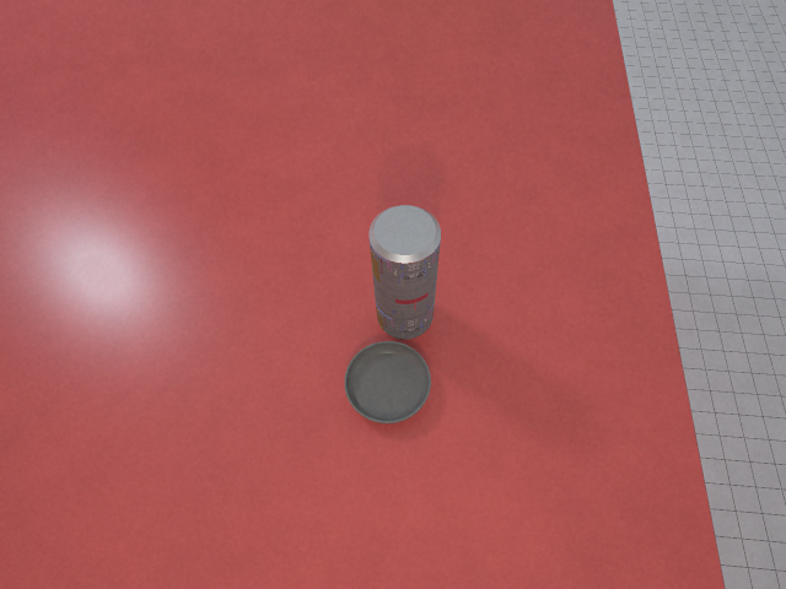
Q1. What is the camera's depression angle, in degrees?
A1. 60

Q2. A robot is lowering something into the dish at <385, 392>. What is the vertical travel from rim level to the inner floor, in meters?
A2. 0.011

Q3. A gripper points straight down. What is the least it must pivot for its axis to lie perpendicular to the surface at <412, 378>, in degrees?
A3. 0

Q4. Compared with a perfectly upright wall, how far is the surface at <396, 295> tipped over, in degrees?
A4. 0

